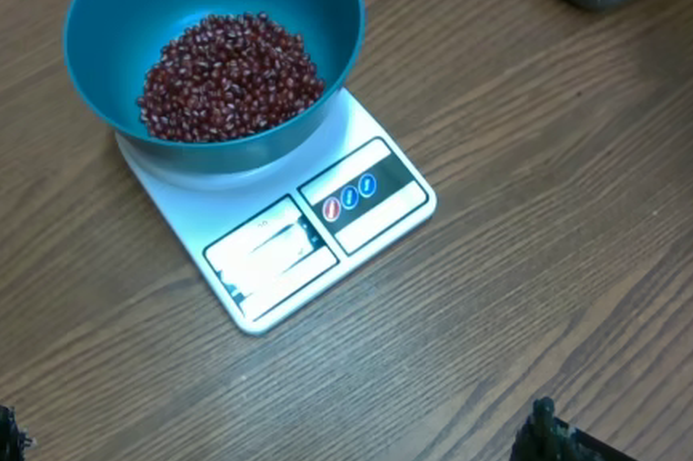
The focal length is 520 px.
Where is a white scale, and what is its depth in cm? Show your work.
Position in the image: (280, 226)
Edges: (181, 240), (369, 114)
Apparent span = sqrt((369 - 181)^2 + (240 - 114)^2) = 226 px
Real span: about 15.0 cm
Distance from the camera = focal length * real span / apparent span = 520 * 15.0 / 226 = 34.5 cm
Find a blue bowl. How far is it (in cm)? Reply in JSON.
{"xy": [141, 0], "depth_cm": 33.4}
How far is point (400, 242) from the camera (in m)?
0.340
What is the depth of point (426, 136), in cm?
36.8
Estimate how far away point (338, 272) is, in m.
0.321
